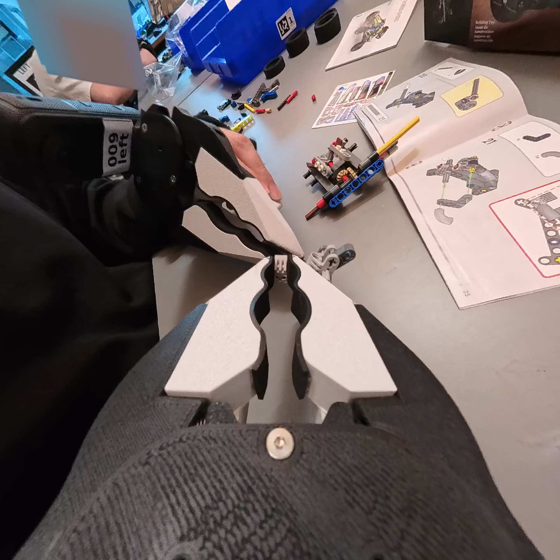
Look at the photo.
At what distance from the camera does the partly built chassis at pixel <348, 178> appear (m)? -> 0.22 meters
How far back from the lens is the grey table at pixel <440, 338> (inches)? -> 6 inches
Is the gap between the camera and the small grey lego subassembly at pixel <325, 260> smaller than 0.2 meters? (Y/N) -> Y
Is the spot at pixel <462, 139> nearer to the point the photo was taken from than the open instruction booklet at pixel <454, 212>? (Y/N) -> N
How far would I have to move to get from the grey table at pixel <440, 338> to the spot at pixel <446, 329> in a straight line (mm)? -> 7 millimeters
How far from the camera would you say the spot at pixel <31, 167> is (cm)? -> 13 centimeters
